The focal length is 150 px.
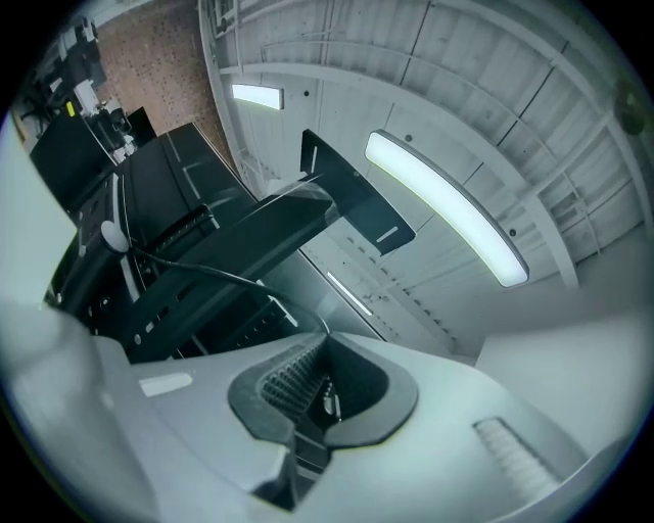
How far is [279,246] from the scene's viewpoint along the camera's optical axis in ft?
0.505

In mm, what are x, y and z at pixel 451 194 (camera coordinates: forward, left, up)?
(586, -567, 305)

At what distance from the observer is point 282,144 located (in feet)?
5.943

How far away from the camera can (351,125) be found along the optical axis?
105.9cm

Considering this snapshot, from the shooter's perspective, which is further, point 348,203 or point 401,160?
point 401,160

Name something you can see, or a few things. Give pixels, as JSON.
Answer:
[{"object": "cable", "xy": [194, 267]}]

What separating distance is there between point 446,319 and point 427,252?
1.150 metres

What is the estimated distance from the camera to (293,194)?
6.69 inches

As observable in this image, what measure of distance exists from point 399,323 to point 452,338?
942 millimetres

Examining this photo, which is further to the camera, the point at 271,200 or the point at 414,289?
the point at 414,289

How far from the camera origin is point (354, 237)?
2163 millimetres

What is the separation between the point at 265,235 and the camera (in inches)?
6.01

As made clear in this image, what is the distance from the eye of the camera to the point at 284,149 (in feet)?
6.074

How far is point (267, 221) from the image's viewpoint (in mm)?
157

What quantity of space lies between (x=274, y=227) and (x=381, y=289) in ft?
8.257

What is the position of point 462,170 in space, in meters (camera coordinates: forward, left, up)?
(0.731, -0.852, 0.579)

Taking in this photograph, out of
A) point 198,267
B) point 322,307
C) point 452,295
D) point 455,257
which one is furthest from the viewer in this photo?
point 452,295

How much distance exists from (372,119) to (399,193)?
65.3 cm
